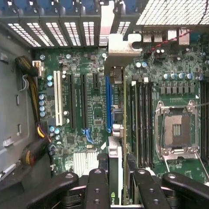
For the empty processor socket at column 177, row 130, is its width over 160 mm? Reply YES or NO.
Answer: NO
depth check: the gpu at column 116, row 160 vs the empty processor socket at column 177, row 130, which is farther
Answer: the empty processor socket
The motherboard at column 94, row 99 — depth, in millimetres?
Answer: about 285 mm
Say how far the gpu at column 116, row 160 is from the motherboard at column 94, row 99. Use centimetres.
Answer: about 16.3 cm
